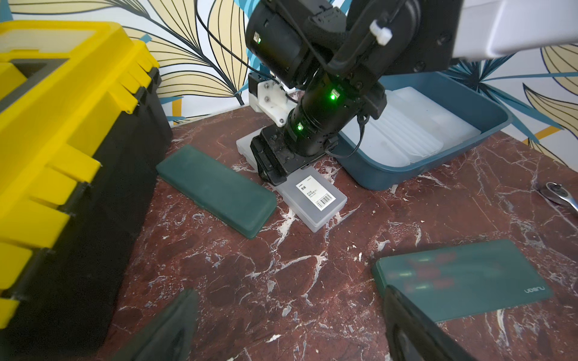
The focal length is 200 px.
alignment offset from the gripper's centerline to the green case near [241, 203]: left by 6.7 cm; down by 7.4 cm
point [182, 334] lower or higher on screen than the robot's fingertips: lower
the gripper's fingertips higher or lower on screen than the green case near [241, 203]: lower
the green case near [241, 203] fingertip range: 20.9 cm
